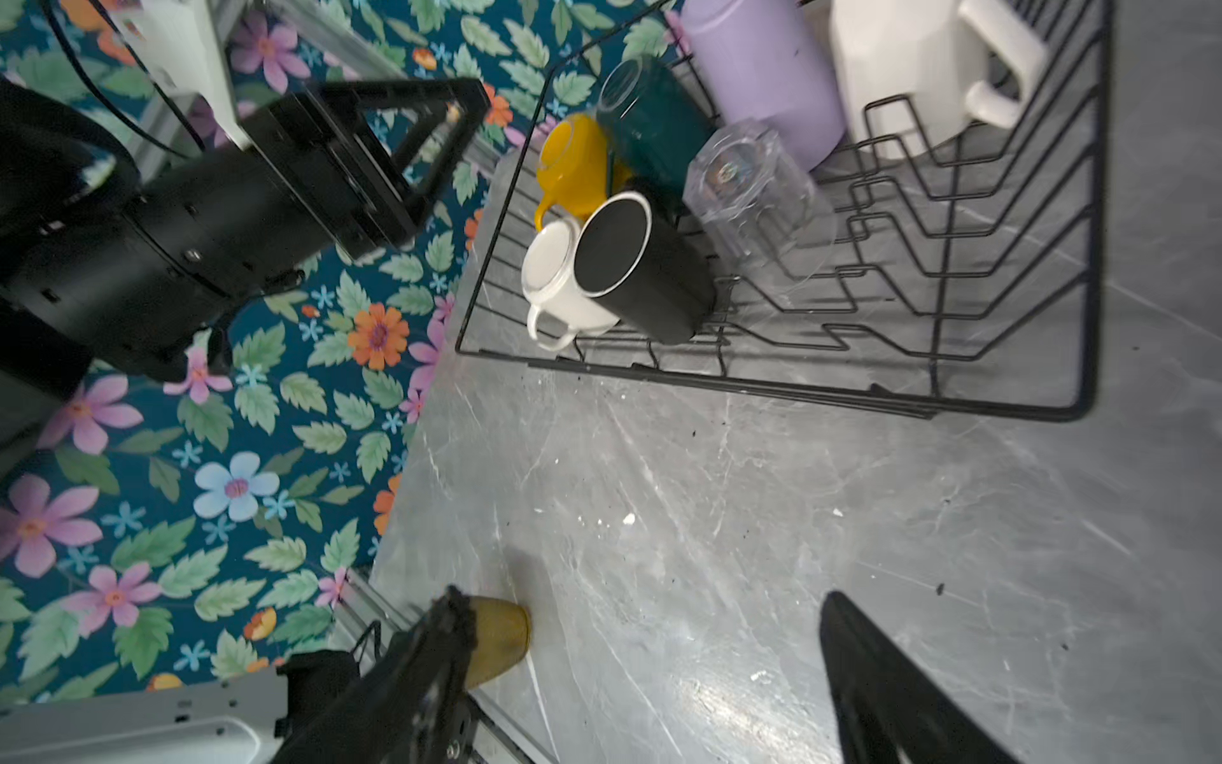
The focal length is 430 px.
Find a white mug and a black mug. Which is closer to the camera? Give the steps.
White mug: pixel (549, 288), depth ≈ 37.9 cm
Black mug: pixel (638, 268), depth ≈ 29.4 cm
Compare the depths: 29.4 < 37.9
Closer to the camera: black mug
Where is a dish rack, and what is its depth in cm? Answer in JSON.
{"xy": [884, 327], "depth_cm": 29.7}
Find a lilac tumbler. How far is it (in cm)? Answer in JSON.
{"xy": [765, 70], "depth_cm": 27.8}
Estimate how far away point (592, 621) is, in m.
0.376
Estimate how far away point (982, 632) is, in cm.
22.4
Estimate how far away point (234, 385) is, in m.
0.601
